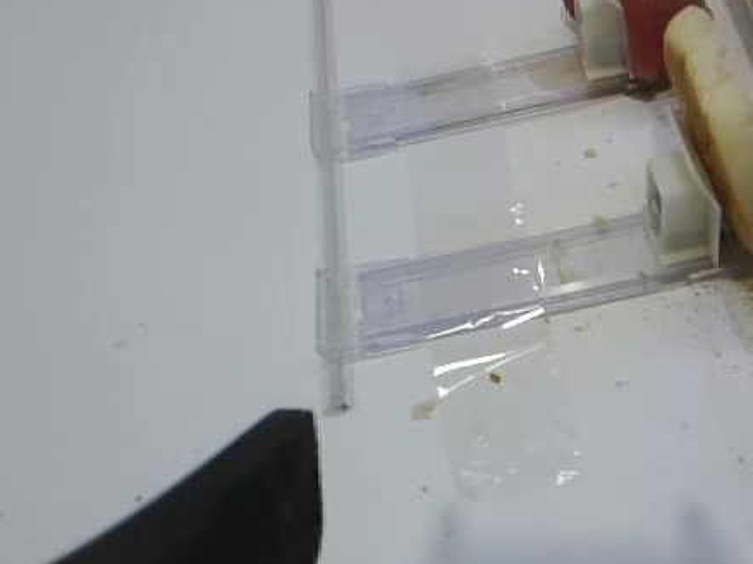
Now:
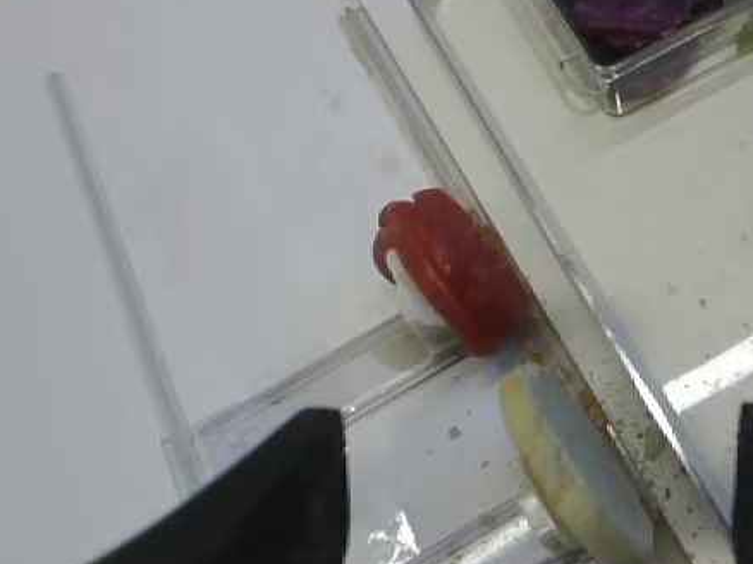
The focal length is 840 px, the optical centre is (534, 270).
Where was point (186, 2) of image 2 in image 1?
out of view
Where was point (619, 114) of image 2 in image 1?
out of view
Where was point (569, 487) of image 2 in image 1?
[727, 85]
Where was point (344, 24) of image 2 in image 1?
out of view
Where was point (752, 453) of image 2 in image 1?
on the gripper
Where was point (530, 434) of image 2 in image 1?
[698, 38]
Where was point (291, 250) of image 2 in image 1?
out of view
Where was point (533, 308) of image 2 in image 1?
hidden
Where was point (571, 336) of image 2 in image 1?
hidden
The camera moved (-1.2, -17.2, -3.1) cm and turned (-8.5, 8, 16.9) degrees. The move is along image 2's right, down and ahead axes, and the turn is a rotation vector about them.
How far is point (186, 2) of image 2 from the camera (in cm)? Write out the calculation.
Match in image 1: out of view, so can't triangulate
Estimated depth ≈ 49.6 cm
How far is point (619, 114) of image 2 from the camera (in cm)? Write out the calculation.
Match in image 1: out of view, so can't triangulate
Estimated depth ≈ 42.2 cm
